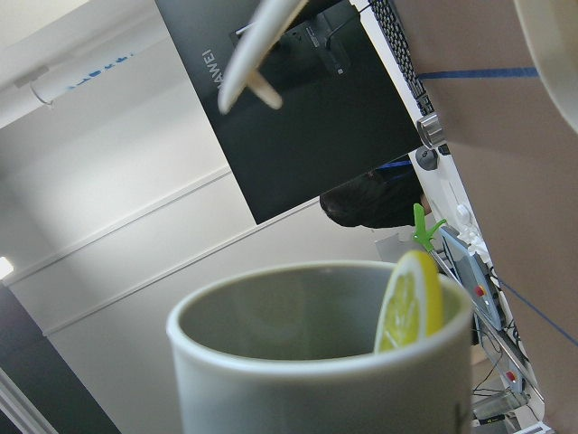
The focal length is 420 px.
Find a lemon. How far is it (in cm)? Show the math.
Pixel: (411, 303)
Endpoints: (383, 299), (443, 308)
Size in the image = sqrt((443 - 383)^2 + (308 - 299)^2) = 61 px
Real size: about 1.9 cm
Depth = focal length * real size / size in the image = 420 * 1.9 / 61 = 13.1 cm
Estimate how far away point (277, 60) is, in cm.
73.4
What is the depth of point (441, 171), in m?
1.175
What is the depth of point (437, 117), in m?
0.689
